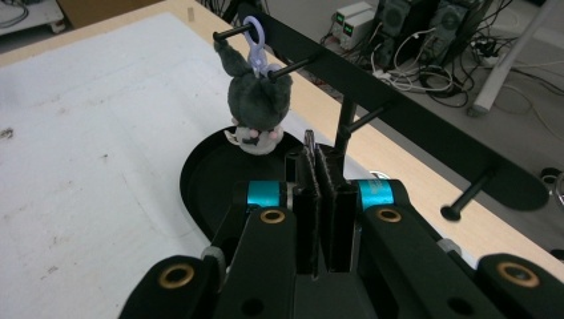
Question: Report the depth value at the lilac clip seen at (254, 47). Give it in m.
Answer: 0.252 m

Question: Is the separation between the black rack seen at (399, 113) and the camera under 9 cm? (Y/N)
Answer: N

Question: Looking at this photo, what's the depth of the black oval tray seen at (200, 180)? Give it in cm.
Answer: 35.8 cm

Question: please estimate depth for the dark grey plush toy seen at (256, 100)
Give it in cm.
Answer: 27.2 cm

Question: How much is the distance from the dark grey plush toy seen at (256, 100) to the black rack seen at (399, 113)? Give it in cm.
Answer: 13.8 cm

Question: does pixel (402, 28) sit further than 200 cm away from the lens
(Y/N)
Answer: N

